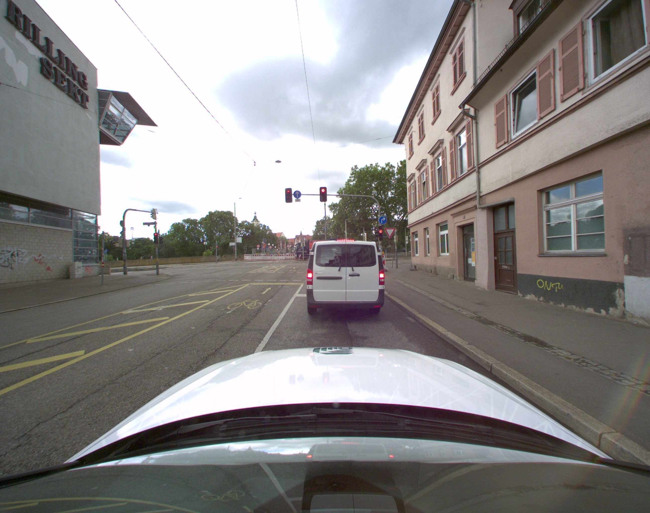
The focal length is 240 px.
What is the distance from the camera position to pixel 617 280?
499 cm

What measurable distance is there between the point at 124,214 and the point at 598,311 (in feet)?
95.1

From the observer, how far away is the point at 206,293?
936 centimetres

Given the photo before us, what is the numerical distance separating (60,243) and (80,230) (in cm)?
187

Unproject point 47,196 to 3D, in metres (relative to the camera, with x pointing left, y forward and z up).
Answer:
(16.08, 13.86, 3.32)

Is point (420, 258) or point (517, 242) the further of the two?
point (420, 258)

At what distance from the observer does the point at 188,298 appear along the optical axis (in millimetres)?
8468

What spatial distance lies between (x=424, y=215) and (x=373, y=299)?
38.9 feet

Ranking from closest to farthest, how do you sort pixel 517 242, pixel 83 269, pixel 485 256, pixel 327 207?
pixel 517 242 → pixel 485 256 → pixel 83 269 → pixel 327 207

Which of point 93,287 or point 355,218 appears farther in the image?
point 355,218

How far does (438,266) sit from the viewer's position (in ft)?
45.0

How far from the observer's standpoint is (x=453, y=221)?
462 inches

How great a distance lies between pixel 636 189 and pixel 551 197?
204cm

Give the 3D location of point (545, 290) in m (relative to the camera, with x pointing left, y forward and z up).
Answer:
(-5.90, 6.64, -0.97)

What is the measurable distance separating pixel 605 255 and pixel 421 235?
1157cm

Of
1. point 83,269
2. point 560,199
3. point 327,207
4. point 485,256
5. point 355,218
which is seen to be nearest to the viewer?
point 560,199

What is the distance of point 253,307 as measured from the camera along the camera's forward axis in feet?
22.7

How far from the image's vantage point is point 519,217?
24.5 ft

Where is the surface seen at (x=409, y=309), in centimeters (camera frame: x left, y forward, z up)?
(-206, 628, -139)

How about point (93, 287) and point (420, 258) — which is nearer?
point (93, 287)

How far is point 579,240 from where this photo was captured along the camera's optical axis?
5.91m

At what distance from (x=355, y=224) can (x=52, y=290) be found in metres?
38.4

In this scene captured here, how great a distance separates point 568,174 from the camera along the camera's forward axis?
5919mm
